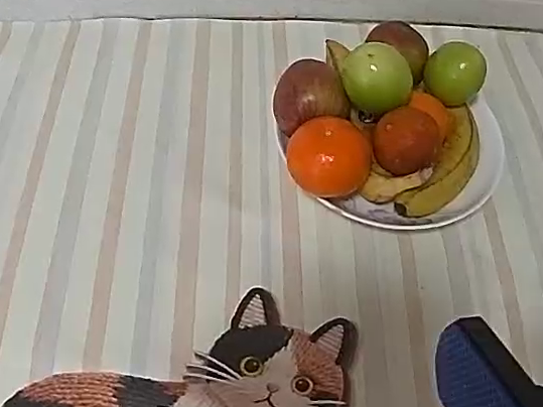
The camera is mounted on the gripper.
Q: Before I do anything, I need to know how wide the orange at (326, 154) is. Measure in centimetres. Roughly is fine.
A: 6 cm
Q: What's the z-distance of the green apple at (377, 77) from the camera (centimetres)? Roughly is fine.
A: 46 cm
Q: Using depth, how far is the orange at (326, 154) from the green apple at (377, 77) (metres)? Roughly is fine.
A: 0.08 m
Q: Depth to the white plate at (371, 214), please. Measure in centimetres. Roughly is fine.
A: 49 cm
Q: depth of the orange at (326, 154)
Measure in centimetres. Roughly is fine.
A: 45 cm
